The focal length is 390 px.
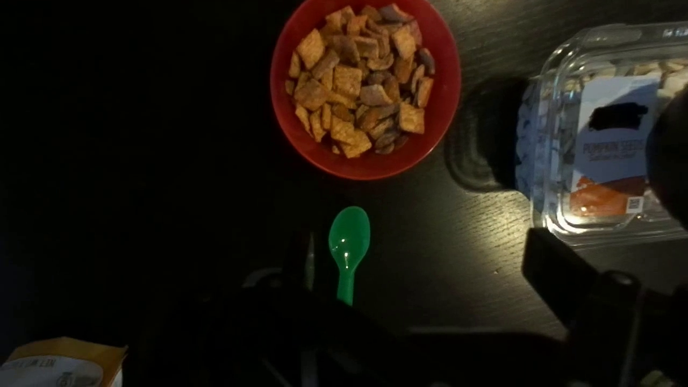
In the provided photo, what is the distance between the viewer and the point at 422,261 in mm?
334

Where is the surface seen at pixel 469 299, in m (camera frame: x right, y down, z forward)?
(0.109, 0.091, 0.348)

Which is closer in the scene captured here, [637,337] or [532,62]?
[637,337]

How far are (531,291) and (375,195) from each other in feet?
0.552

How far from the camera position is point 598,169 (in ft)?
0.833

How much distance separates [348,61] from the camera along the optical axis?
0.260 meters

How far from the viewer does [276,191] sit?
0.306 meters

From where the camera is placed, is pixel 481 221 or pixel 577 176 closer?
pixel 577 176

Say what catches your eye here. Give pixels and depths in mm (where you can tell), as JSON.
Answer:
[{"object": "orange bowl", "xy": [365, 170], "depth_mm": 266}, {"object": "clear plastic box", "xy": [607, 40]}, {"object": "label", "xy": [615, 145], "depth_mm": 249}]

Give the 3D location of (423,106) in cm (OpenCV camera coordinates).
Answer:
(5.3, -6.2, 27.0)

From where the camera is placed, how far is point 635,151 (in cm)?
25.1

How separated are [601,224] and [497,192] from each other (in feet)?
0.255

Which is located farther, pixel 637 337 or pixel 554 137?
pixel 554 137

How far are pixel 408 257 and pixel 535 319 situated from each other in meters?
0.136

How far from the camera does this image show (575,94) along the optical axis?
24.2 cm

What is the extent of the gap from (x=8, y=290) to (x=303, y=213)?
0.785 ft

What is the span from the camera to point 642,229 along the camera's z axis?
27.6 centimetres

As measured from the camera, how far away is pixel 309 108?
0.262 meters
